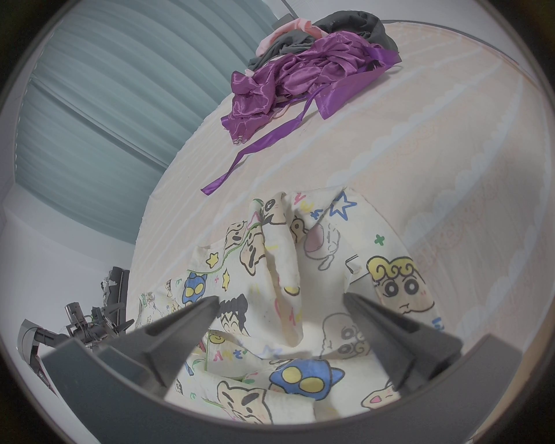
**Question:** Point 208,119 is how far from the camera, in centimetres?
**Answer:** It's about 79 cm away.

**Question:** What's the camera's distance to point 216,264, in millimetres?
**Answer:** About 184 mm.

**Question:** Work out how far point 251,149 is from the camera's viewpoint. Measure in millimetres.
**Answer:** Roughly 229 mm.

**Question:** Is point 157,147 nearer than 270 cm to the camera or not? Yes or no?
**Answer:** yes

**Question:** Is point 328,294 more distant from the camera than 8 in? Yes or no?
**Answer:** no

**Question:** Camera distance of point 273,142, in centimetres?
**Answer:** Around 22 cm.

